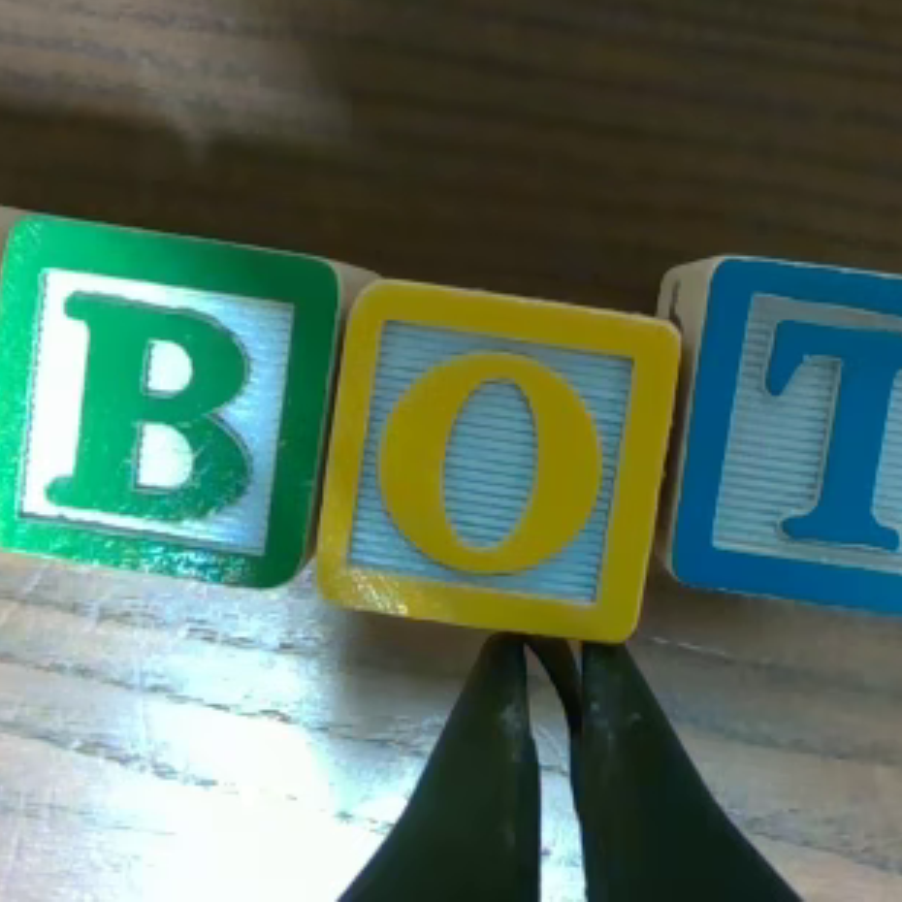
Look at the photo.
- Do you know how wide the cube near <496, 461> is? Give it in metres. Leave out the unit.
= 0.029
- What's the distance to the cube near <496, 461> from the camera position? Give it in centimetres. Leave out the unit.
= 8.4
